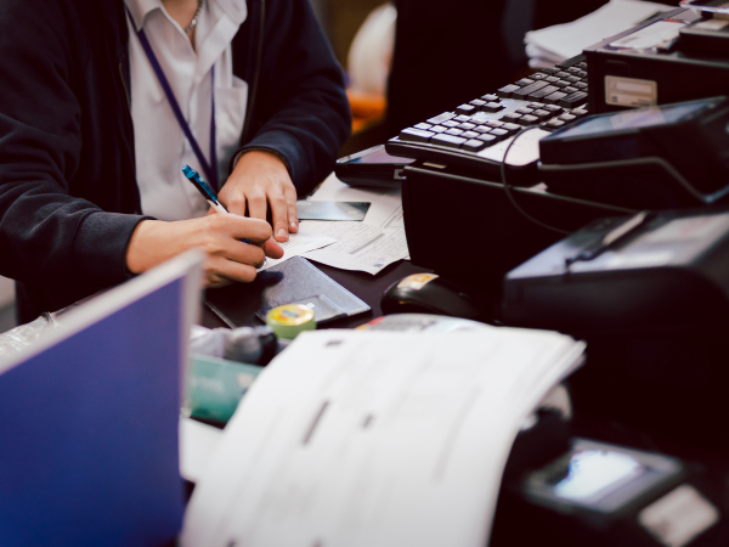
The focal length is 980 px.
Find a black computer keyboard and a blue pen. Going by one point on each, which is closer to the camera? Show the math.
Black computer keyboard: at (499, 123), depth: about 102.9 cm
Blue pen: at (207, 192), depth: about 116.4 cm
Comparison: 102.9 < 116.4
Answer: black computer keyboard
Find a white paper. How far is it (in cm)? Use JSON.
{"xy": [363, 233], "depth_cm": 117.5}
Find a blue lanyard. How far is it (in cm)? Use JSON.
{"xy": [179, 113], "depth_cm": 136.0}
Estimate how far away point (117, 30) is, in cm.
125.2
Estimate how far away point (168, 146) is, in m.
1.382
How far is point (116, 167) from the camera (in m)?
1.330
